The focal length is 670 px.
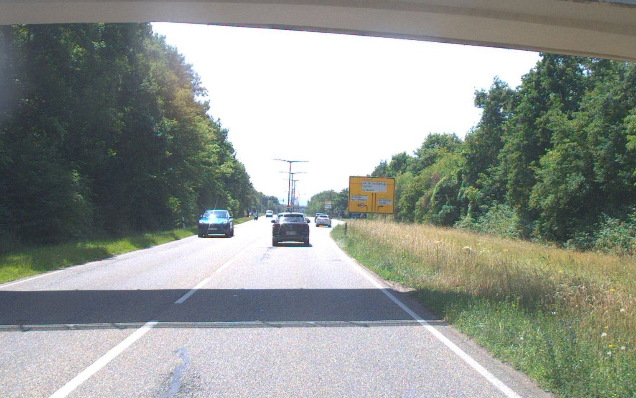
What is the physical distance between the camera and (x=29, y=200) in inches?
1085

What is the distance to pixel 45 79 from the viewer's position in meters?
30.1

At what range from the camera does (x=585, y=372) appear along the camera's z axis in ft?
20.6

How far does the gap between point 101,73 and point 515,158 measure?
30.4 metres

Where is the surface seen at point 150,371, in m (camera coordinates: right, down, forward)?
(-1.59, 1.56, 6.36)

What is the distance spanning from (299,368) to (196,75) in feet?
170

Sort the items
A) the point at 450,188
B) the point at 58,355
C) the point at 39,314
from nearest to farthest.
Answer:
the point at 58,355, the point at 39,314, the point at 450,188

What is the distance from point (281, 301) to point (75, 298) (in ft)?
11.8

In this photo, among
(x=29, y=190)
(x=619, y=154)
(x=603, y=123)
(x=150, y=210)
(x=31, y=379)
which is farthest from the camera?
(x=150, y=210)

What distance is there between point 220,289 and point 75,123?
20.3 m

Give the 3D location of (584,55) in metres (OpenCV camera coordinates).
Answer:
(6.95, -3.55, 17.71)

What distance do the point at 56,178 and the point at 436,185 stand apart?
55.8 metres

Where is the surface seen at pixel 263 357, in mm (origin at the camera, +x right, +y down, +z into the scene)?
(-590, 1615, 7210)

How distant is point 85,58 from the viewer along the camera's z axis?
1239 inches

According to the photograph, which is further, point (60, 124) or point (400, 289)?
point (60, 124)

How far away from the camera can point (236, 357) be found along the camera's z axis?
23.5 feet

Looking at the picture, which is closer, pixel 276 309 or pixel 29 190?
pixel 276 309

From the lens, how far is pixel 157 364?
6620mm

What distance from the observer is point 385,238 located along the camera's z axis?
95.6 feet

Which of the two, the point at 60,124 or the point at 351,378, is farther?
the point at 60,124

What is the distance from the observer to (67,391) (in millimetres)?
5568

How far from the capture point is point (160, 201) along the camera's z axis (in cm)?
5456

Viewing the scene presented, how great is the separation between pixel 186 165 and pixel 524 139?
26.3 metres
